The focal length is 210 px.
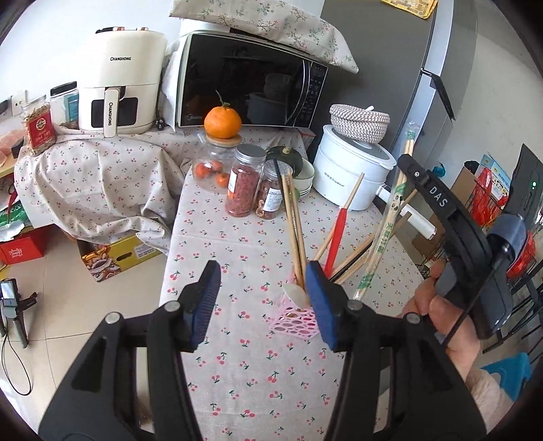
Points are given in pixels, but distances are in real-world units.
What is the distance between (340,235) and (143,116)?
532 mm

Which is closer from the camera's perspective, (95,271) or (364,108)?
(95,271)

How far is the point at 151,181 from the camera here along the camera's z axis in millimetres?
506

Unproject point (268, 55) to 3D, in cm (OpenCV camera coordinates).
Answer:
(1.6, -41.4, 43.1)

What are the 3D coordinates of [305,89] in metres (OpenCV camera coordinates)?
(0.134, -0.388, 0.561)

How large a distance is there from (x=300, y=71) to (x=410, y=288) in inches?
25.96

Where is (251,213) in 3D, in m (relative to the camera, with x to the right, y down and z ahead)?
(-0.023, 0.000, 0.464)

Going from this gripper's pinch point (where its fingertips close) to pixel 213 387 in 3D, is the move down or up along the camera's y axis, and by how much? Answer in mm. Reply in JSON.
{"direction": "down", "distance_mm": 186}

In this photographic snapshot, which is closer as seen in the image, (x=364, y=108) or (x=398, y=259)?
(x=398, y=259)

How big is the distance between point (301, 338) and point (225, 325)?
0.117 m

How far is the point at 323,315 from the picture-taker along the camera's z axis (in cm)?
8.4

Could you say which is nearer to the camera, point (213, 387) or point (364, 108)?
point (213, 387)

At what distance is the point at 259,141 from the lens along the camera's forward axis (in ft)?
2.178

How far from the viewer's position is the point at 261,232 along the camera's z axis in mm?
428

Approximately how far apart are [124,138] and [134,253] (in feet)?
1.170

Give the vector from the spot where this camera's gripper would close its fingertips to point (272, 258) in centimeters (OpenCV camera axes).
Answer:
(1.9, 5.0, 25.3)

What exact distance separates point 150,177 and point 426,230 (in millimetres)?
752

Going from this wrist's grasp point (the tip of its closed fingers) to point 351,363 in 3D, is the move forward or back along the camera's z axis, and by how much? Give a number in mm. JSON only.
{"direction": "back", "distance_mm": 81}

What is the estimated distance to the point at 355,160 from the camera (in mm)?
463

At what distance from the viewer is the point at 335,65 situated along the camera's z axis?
50.8 cm

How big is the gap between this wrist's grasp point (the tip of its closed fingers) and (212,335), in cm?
19.4

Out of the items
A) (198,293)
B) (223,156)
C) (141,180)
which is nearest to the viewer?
(198,293)

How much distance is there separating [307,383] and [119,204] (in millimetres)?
593

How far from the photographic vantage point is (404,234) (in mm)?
1103

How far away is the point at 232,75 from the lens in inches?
17.05

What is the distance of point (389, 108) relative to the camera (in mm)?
566

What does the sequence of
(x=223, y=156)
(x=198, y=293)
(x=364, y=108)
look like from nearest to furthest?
(x=198, y=293) → (x=223, y=156) → (x=364, y=108)
